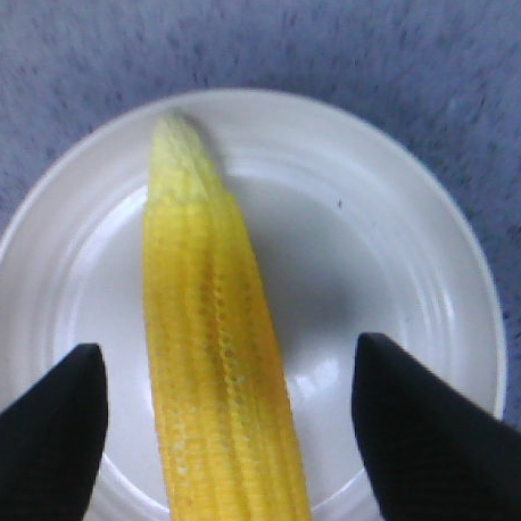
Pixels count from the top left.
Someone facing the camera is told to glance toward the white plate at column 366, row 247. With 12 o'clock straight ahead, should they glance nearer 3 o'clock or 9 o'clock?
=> 9 o'clock.
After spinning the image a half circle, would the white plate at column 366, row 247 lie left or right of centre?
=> Left.
